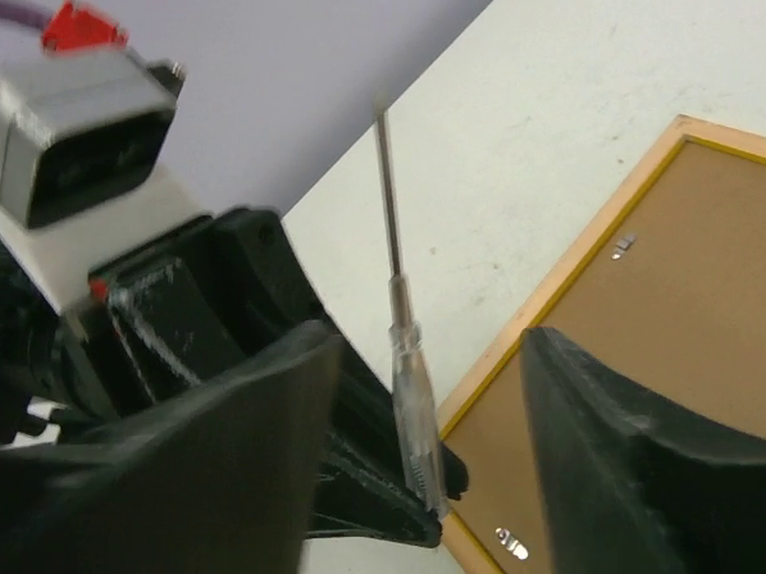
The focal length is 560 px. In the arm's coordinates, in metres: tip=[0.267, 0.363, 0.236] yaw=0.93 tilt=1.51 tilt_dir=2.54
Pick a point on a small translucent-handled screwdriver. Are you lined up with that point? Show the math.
Small translucent-handled screwdriver: at (414, 401)
Going straight down, the gripper lands at: (650, 502)
Gap right in the image ≈ -0.024 m
Gap up in the image ≈ -0.003 m
Image right, in the arm's axes = (cos(yaw), sin(yaw)) = (cos(0.93), sin(0.93)) = (0.598, 0.802)
Image up, in the arm's axes = (-sin(yaw), cos(yaw)) = (-0.802, 0.598)
Move = gap right · image right + gap up · image up = -0.024 · (0.598, 0.802) + (-0.003) · (-0.802, 0.598) = (-0.012, -0.021) m
Goal = tip + move = (0.267, 0.363) + (-0.012, -0.021) = (0.255, 0.342) m
Distance to move = √((-0.012)² + (-0.021)²) = 0.024 m
Lined up (within 0.02 m)? 0.024 ≥ 0.02, so no
